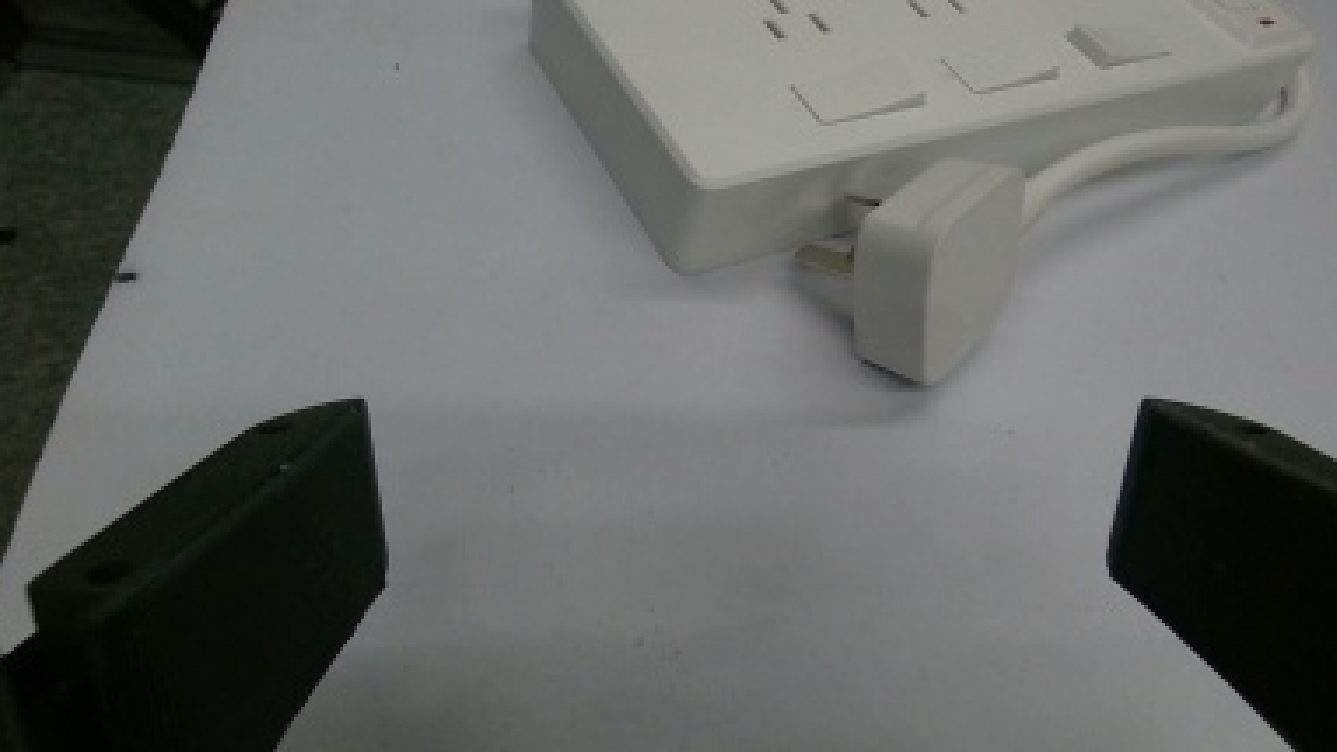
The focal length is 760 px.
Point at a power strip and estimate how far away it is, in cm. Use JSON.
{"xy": [764, 110], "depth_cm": 15.9}
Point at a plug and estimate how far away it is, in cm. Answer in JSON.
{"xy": [929, 264], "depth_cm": 13.1}
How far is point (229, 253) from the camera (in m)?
0.145
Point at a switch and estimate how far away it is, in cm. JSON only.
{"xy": [869, 92], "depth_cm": 16.7}
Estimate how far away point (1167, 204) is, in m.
0.207
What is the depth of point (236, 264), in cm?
14.4
